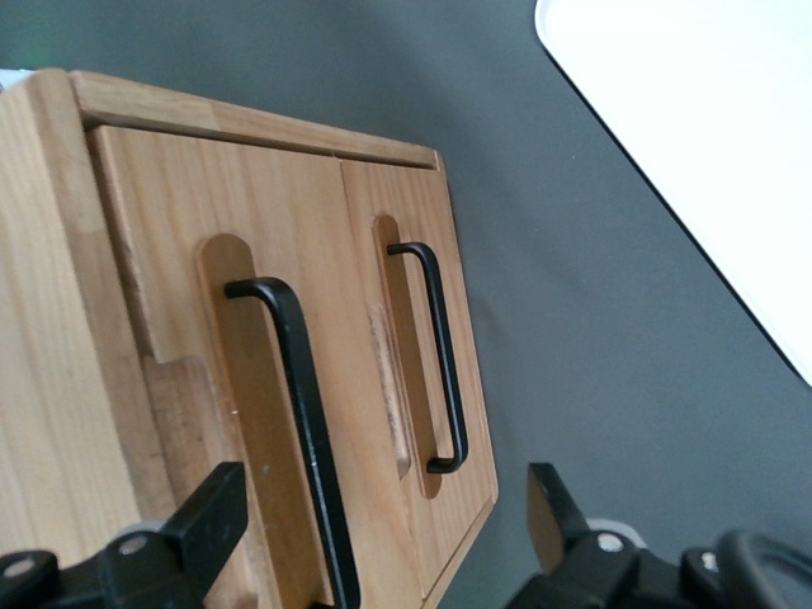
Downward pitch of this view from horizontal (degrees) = 59
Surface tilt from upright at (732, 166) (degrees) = 85
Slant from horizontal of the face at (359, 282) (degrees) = 87
